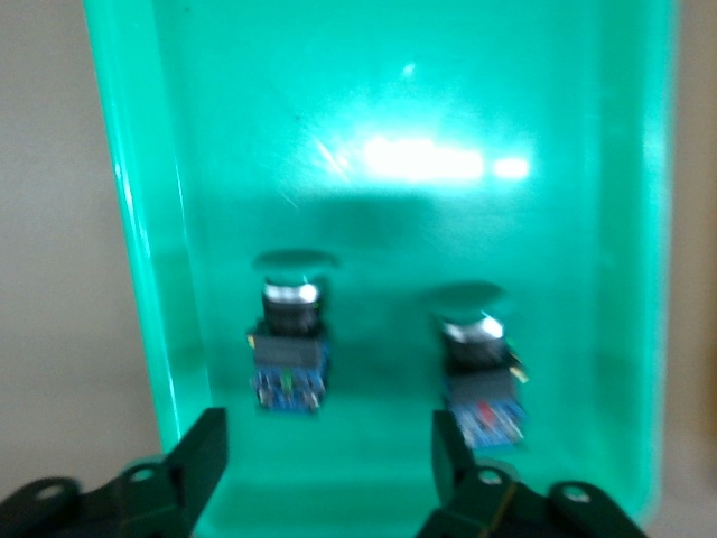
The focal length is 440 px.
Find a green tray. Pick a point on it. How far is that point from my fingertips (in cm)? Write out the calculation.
Where the fingertips would meet: at (332, 428), depth ≈ 16.4 cm
Green tray: at (426, 101), depth ≈ 21.2 cm
Forward = object depth − fingertip depth = 21.2 − 16.4 = 4.8 cm
Right of the fingertips ≈ 4.3 cm
Down from the fingertips ≈ -14.3 cm
Distance = √(forward² + right² + down²) = √(4.8² + 4.3² + (-14.3)²) = 15.7 cm
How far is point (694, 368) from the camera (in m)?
0.23
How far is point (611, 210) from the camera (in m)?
0.21
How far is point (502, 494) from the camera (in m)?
0.10
